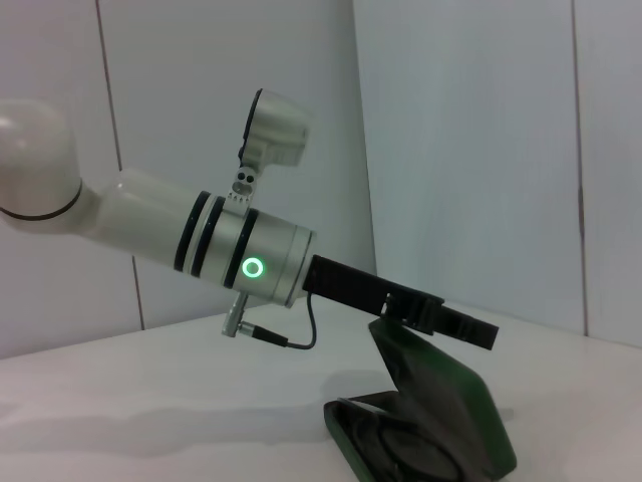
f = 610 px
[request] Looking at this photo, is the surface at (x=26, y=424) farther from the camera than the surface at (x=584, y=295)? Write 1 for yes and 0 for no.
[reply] 0
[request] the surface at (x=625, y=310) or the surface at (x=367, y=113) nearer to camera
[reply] The surface at (x=625, y=310)
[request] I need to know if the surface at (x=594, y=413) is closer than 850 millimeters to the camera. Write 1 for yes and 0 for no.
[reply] 1
